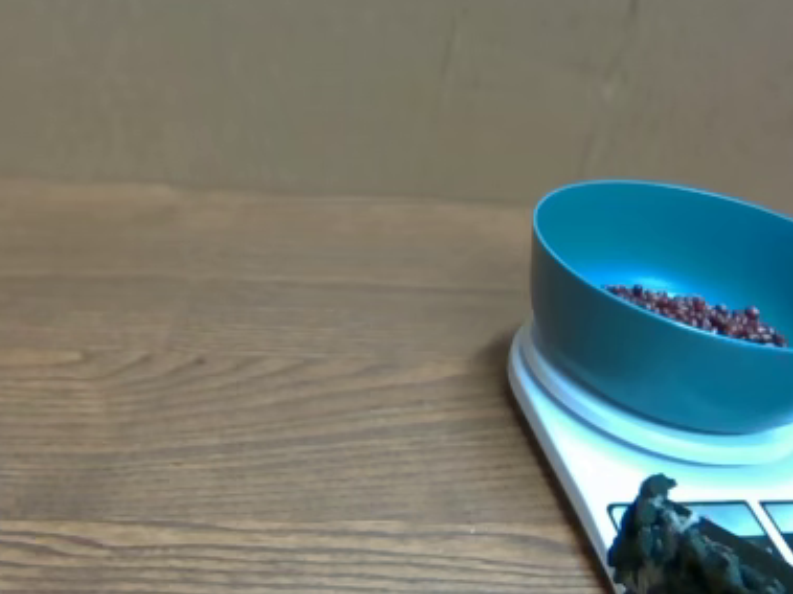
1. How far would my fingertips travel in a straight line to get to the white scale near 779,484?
311 millimetres
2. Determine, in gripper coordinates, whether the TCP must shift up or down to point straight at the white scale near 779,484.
down
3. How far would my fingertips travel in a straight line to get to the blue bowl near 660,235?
385 millimetres
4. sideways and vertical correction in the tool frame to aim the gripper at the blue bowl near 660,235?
right by 214 millimetres; down by 80 millimetres
